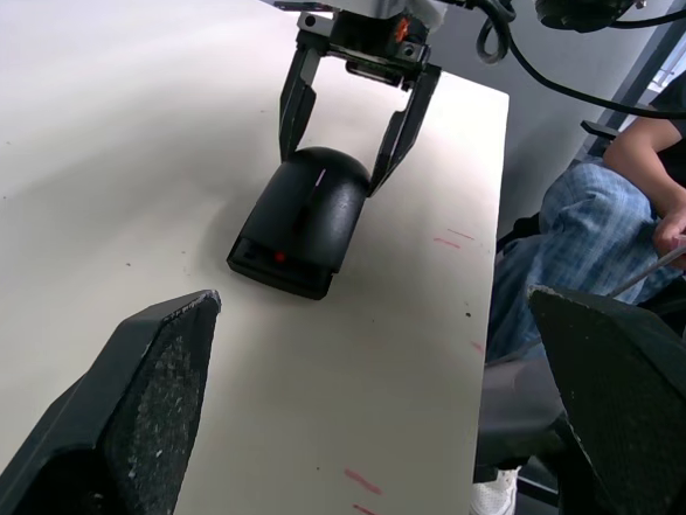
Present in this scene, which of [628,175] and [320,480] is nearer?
[320,480]

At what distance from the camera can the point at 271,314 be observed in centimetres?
23.3

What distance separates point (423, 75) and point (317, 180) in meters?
0.082

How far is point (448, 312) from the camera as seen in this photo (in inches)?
10.57

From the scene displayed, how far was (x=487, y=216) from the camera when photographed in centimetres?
37.3

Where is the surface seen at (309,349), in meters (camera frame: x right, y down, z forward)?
(-0.016, 0.044, 0.221)

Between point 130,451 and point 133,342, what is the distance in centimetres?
1.6

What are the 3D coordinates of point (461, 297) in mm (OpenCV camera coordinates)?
(72, 24, 282)

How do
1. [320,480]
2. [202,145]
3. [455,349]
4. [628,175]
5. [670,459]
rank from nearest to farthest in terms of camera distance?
[670,459], [320,480], [455,349], [202,145], [628,175]

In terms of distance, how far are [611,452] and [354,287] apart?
0.193 m

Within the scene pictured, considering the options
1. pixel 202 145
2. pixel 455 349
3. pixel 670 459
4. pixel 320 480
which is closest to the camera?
pixel 670 459

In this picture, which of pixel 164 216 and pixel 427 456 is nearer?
pixel 427 456

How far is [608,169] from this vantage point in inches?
35.80

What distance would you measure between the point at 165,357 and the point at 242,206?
0.232 m

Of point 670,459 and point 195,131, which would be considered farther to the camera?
point 195,131

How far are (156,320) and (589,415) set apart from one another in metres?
0.076

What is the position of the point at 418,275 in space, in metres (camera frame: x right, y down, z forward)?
(0.047, 0.011, 0.289)

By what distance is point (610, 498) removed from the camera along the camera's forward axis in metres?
0.076

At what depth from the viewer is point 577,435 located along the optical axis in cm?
8.5

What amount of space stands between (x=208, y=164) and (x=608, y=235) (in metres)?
0.782

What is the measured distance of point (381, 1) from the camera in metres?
0.201

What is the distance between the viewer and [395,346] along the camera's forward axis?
0.238 metres

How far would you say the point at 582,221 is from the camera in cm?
85.6
